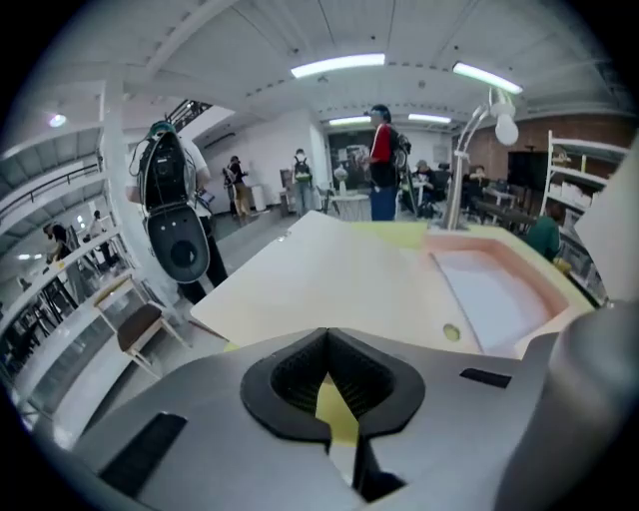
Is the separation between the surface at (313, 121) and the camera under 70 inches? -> no
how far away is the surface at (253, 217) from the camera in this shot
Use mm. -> 3592 millimetres or so.
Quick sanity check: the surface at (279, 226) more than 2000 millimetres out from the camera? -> yes
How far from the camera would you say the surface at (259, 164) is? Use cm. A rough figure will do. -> Estimated at 386 centimetres.
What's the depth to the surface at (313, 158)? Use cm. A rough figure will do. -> 371 centimetres.
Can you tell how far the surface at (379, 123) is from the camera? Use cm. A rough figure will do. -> Its depth is about 122 centimetres.
